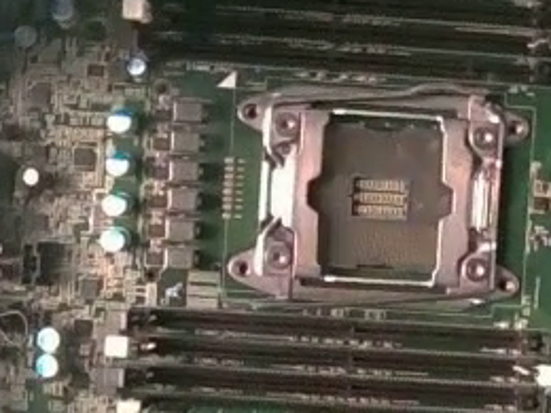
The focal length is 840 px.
| range point (x=446, y=145) to point (x=47, y=30) (centimetres) | 14.8 |
| point (x=340, y=39) distance from viewpoint (centimetres) | 29.9 |
| point (x=136, y=85) range from camera (centimetres) | 30.3 |
| point (x=166, y=303) distance from viewpoint (centimetres) | 30.0 |
